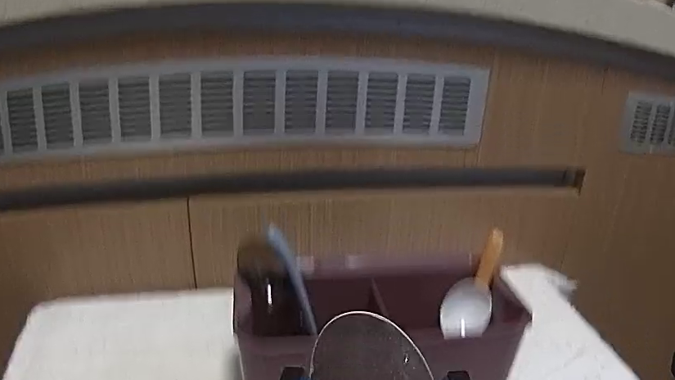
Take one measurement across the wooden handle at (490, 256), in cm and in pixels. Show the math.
Physical size ~ 4.4 cm
Endpoints: (480, 285), (500, 230)
Size in pixels = sqrt((500 - 480)**2 + (285 - 230)**2) = 59 px
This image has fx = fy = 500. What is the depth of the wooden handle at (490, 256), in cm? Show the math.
Depth = focal length * physical size / size in pixels = 500 * 4.4 / 59 = 37.3 cm
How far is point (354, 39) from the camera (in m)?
0.424
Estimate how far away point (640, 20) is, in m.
0.454
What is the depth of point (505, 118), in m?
0.500
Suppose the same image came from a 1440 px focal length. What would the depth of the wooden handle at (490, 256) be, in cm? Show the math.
Depth = focal length * physical size / size in pixels = 1440 * 4.4 / 59 = 107.4 cm
